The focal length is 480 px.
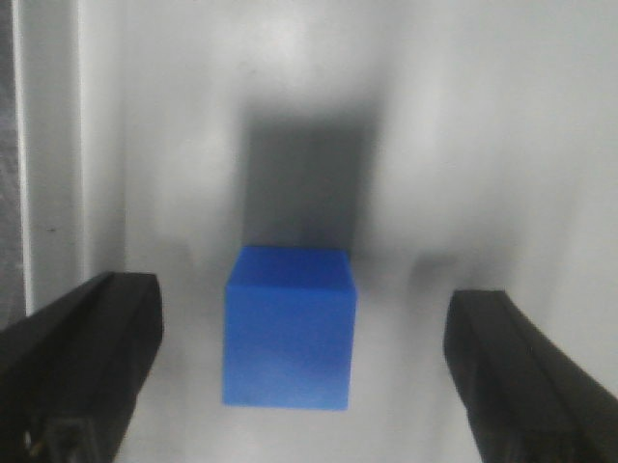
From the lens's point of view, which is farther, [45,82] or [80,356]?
[45,82]

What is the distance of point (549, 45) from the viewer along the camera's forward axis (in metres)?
0.147

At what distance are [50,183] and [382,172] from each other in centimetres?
10.3

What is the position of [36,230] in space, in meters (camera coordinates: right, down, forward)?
(-0.079, 0.006, 0.148)

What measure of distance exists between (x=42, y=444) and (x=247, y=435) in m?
0.110

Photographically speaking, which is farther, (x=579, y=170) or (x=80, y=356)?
(x=579, y=170)

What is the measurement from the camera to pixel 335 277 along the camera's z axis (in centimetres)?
14.1

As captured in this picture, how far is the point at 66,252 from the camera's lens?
157mm

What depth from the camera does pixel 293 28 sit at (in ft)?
0.470

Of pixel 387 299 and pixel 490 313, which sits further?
pixel 387 299

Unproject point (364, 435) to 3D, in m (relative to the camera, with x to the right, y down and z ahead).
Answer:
(0.025, 0.083, 0.177)

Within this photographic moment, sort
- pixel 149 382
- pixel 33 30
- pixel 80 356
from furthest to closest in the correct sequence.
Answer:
1. pixel 149 382
2. pixel 33 30
3. pixel 80 356

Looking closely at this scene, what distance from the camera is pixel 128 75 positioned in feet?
0.480

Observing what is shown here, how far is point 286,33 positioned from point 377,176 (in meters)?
0.052

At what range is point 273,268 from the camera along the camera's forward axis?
14.6 cm

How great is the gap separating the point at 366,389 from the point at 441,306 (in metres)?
0.040

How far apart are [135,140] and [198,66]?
0.100 ft

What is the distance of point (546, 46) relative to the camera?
0.484ft

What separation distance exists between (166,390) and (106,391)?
0.091 meters

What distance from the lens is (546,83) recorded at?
15.0 centimetres

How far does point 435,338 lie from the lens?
168 millimetres

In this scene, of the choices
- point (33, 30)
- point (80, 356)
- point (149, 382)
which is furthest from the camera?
point (149, 382)

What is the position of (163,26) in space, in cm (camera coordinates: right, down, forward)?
(-3.9, -5.4, 14.3)
